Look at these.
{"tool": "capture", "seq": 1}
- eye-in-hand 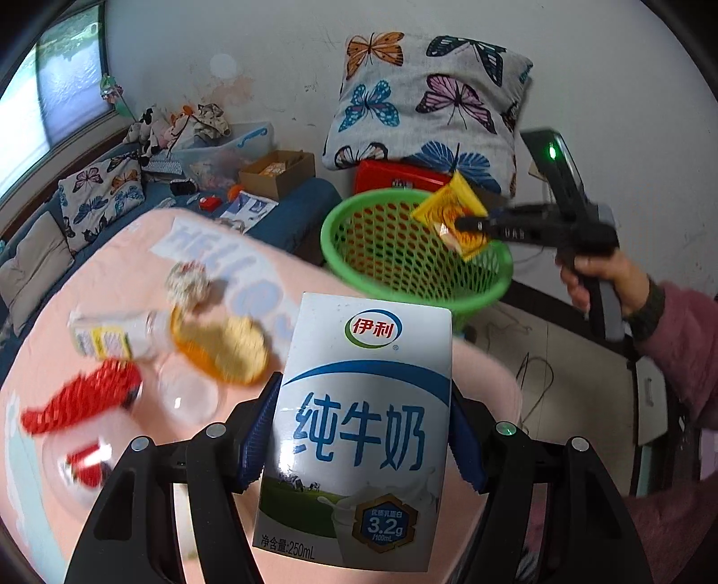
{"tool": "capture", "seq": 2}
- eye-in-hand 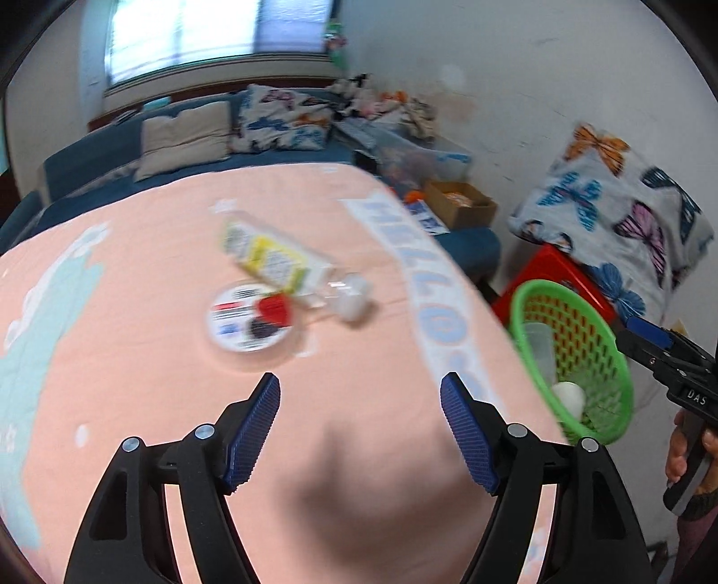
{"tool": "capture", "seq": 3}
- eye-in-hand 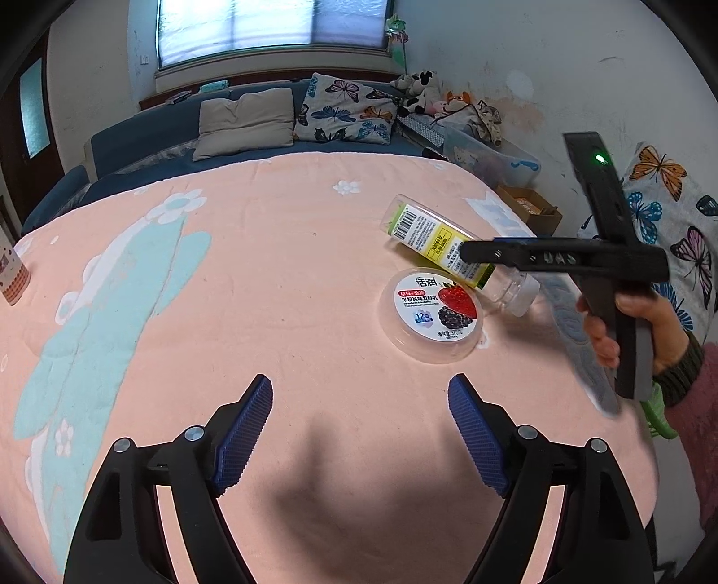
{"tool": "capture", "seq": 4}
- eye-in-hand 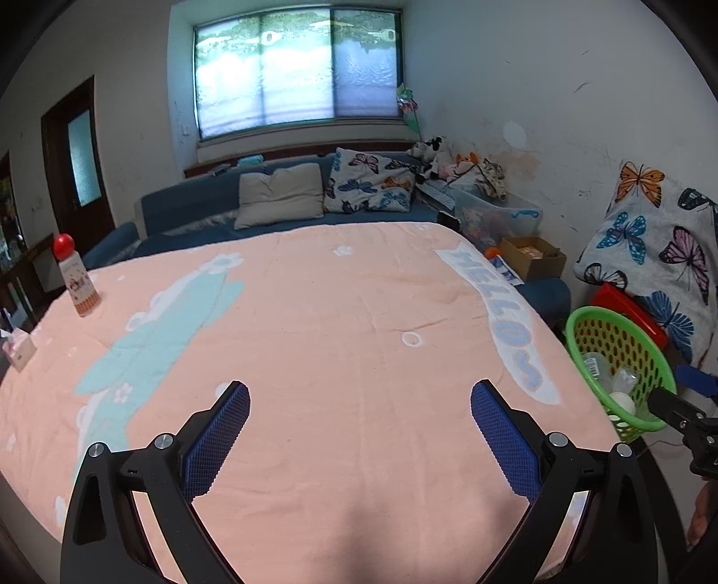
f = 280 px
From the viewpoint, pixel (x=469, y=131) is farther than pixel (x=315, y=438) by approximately 121.2cm.
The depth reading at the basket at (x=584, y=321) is 38.0cm.
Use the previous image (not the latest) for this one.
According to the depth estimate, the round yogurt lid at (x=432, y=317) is 21.5cm from the camera.
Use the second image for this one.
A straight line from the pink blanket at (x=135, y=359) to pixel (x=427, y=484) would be 27.1cm long.
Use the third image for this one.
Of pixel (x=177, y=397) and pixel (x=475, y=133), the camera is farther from pixel (x=475, y=133).
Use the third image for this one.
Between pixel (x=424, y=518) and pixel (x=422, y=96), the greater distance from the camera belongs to pixel (x=422, y=96).
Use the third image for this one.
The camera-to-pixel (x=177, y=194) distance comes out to 34.8cm.
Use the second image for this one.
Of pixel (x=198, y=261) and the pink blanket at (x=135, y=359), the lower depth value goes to the pink blanket at (x=135, y=359).
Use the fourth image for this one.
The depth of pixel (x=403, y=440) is 23.1cm.
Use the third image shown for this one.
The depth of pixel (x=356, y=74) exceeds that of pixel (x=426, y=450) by 141.0cm.
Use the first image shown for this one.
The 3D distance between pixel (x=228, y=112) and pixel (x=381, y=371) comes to 150.8cm.
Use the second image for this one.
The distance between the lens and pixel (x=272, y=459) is 16.7cm.
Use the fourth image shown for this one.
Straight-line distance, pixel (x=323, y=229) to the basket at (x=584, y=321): 60.2cm.
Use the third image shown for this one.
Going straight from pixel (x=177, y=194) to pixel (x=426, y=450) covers 47.2cm.
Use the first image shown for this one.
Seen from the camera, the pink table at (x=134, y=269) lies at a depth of 32.8cm.
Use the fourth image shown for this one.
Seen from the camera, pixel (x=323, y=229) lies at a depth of 64.6cm.
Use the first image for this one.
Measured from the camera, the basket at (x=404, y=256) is 53.6cm away.
